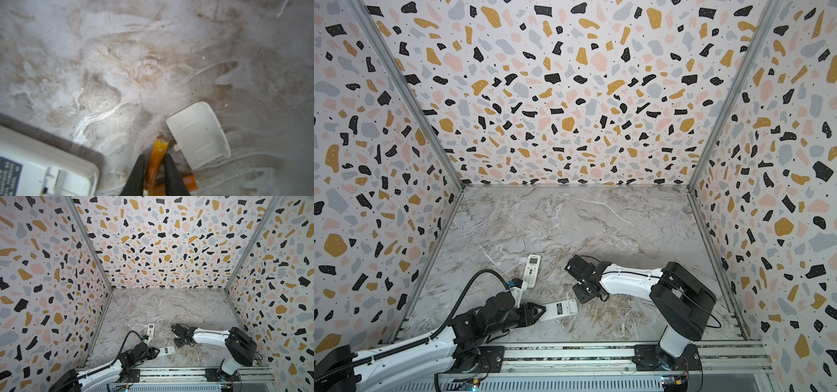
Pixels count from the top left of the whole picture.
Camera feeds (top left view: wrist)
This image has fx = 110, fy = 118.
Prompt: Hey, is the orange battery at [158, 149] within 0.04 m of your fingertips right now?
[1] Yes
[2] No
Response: [1]

